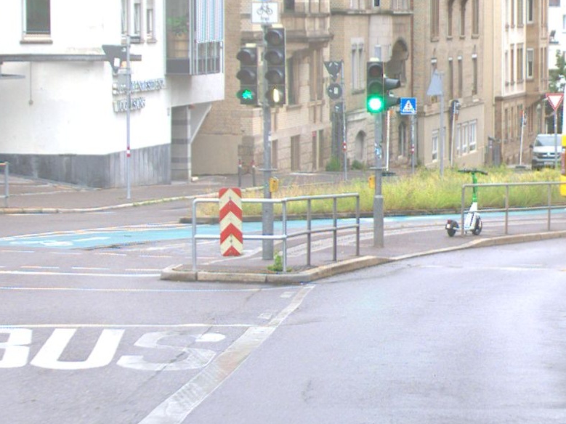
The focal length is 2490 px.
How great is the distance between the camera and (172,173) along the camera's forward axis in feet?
249

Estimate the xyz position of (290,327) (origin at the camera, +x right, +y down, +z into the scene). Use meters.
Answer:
(0.07, 1.07, 23.07)

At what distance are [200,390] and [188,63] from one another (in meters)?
60.1

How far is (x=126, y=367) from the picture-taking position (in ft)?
62.4

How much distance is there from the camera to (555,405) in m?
16.3

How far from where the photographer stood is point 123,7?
71265mm

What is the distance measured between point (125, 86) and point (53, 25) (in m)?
7.06

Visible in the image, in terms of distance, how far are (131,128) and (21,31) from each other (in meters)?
4.22

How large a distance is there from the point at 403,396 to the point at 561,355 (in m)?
3.91

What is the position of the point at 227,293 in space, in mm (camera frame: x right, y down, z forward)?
(-619, 907, 27907)

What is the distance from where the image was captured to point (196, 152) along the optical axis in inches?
3149

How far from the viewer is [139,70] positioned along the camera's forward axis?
72.2m

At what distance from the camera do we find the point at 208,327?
2310 centimetres

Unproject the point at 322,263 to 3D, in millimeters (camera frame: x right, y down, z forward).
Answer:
(511, 671, 32659)

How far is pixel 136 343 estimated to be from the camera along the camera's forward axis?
69.4ft

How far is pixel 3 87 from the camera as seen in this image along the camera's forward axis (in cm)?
7170
